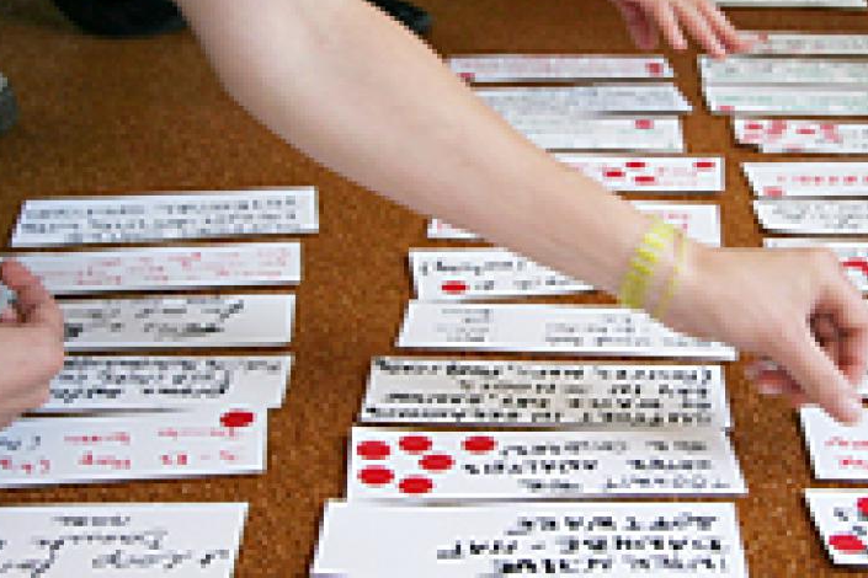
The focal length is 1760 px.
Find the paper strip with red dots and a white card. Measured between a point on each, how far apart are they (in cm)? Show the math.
Paper strip with red dots: pixel (84, 453), depth ≈ 94.4 cm
White card: pixel (530, 539), depth ≈ 88.8 cm
Gap across the image ≈ 23.9 cm
Depth gap = 94.4 - 88.8 = 5.6 cm
Total distance = sqrt(gap across the image^2 + depth gap^2) = sqrt(23.9^2 + 5.6^2) = 24.5 cm
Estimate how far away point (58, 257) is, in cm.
110.7
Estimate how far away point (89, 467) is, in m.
0.936
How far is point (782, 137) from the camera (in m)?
1.241
